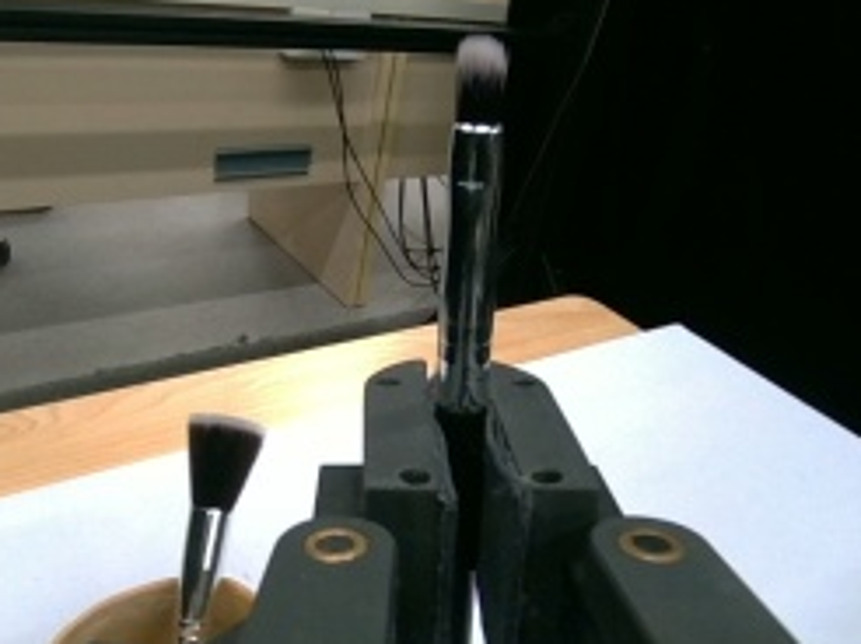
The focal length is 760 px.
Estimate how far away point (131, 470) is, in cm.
40.4
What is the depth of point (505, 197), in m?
1.540
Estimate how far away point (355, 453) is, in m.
0.444
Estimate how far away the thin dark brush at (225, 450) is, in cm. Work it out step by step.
Actual size ≈ 3.0 cm
Edge pixels: (225, 418), (225, 509)
Apparent size = 509 - 418 = 91 px
Distance from the camera = focal length * actual size / apparent size = 760 * 3.0 / 91 = 25.1 cm
